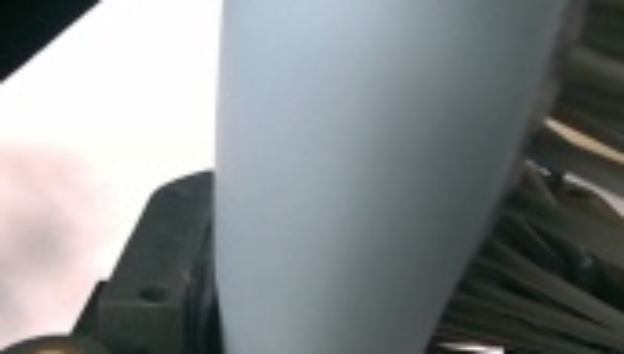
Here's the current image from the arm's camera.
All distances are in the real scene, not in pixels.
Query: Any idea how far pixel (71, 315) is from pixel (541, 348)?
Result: 303 millimeters.
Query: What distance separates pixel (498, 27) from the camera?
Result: 50 millimeters.
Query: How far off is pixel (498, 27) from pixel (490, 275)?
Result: 35 millimeters.
